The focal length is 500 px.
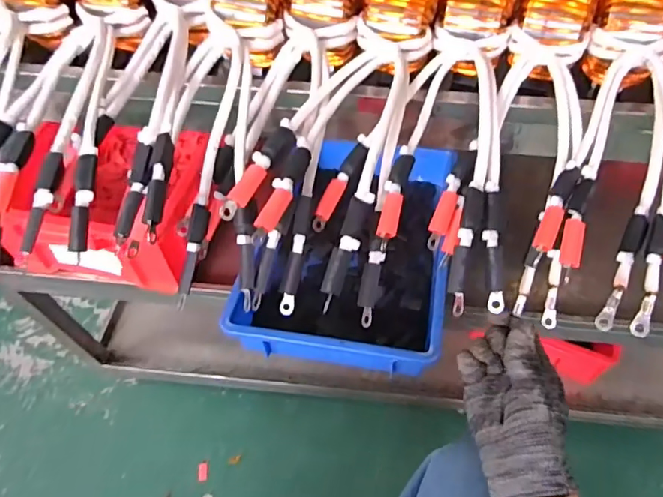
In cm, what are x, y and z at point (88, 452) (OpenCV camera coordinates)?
(-56.8, 48.2, 122.8)

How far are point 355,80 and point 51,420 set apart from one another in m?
1.220

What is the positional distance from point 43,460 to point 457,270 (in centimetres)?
124.4

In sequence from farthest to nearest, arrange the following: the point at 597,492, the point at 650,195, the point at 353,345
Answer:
the point at 597,492, the point at 353,345, the point at 650,195

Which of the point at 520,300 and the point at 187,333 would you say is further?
the point at 187,333

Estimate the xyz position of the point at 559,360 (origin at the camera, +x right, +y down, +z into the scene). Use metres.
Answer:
(0.499, 0.244, 1.053)

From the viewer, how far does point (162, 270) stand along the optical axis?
0.790 m

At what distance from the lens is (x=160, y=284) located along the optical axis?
0.807m

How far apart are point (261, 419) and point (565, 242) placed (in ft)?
3.368

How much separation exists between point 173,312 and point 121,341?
0.131 m

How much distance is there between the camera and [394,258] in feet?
2.580

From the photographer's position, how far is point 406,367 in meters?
0.668

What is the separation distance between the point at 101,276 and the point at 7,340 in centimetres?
76.0

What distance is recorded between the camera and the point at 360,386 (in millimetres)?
1178

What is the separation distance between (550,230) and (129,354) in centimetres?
111.5

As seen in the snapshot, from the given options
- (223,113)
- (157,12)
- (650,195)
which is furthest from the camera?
(157,12)

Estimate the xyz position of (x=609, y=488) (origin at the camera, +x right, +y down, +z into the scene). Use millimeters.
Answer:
(633, 547, 1086)

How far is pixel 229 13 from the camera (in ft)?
1.499

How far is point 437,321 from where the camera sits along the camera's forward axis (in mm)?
666

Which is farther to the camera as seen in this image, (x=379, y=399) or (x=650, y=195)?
(x=379, y=399)

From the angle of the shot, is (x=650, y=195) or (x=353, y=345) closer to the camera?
(x=650, y=195)

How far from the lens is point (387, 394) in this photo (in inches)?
45.52

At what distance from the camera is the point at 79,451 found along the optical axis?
1231 millimetres
